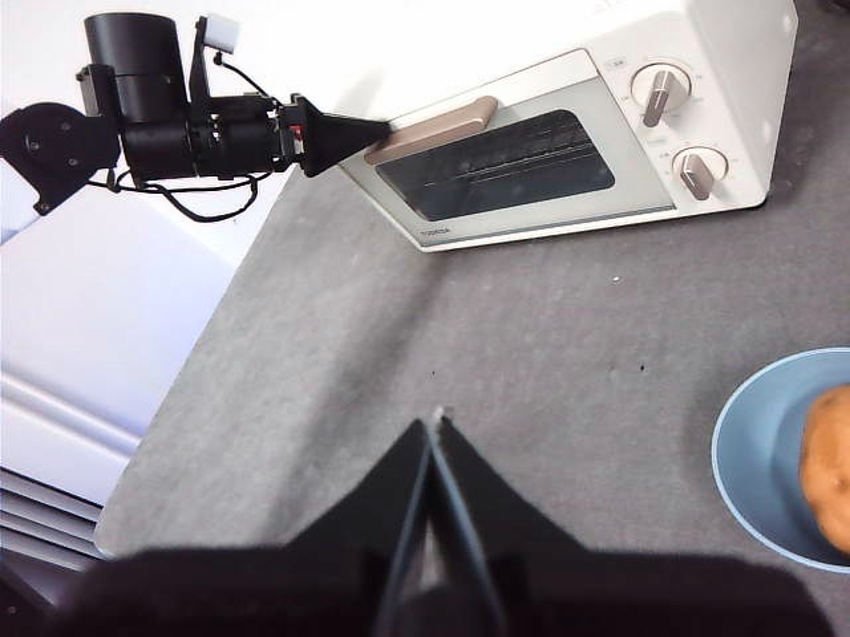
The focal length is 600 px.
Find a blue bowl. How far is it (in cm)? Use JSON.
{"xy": [757, 438], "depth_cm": 36.2}
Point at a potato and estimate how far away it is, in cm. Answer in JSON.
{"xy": [825, 454], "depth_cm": 30.8}
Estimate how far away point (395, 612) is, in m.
0.082
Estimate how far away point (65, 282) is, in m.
1.371
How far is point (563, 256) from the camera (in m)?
0.576
